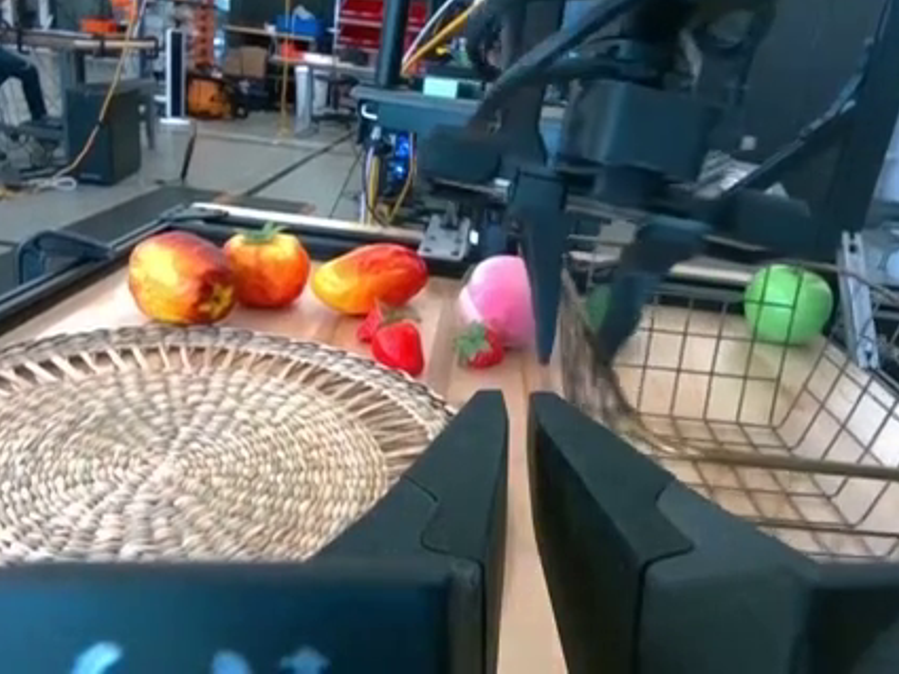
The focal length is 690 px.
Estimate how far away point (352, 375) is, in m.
0.404
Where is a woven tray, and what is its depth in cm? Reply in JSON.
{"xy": [151, 442], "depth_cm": 33.1}
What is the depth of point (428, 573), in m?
0.035
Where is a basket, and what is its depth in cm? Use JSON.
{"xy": [876, 440], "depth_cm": 41.1}
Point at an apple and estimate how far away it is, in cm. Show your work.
Position in the image: (785, 296)
Edge pixels: (787, 265), (787, 343)
Apparent span = 343 − 265 = 78 px
True span ≈ 6.2 cm
Depth = focal length × true span ÷ apparent span = 690 × 6.2 ÷ 78 = 54.8 cm
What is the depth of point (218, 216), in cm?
63.4
